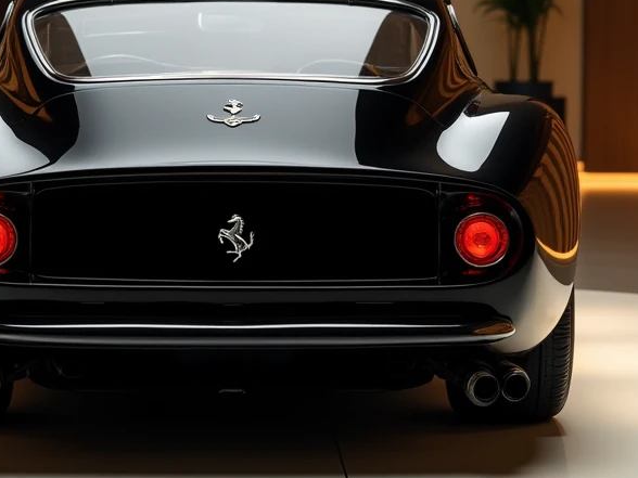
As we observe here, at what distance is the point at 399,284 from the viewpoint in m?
3.33

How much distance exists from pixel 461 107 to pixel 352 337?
0.68m

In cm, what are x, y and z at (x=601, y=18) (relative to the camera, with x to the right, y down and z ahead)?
(234, -182, 1354)

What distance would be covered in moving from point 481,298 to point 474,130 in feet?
1.27

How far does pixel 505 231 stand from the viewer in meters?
3.37

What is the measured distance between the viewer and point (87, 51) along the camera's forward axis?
387 centimetres

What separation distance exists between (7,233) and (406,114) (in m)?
0.91

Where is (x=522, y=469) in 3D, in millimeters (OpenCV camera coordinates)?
(438, 498, 3538)

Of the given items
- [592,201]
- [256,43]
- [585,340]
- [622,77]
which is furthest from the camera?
[622,77]

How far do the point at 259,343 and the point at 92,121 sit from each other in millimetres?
604

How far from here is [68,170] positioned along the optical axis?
3.26 metres

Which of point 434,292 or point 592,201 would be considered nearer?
point 434,292

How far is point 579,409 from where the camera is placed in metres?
4.21

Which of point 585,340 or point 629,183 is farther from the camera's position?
point 629,183

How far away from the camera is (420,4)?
13.5 ft

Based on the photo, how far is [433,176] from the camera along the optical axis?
10.9 ft

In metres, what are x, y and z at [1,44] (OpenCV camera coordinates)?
(-0.81, -0.49, 4.08)

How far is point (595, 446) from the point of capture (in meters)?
3.79

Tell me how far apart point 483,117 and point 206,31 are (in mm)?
778

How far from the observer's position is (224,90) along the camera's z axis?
3.54 meters

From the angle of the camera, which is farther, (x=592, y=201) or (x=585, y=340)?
(x=592, y=201)

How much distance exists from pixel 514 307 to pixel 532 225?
6.8 inches

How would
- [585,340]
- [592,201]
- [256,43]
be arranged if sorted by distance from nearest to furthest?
1. [256,43]
2. [585,340]
3. [592,201]
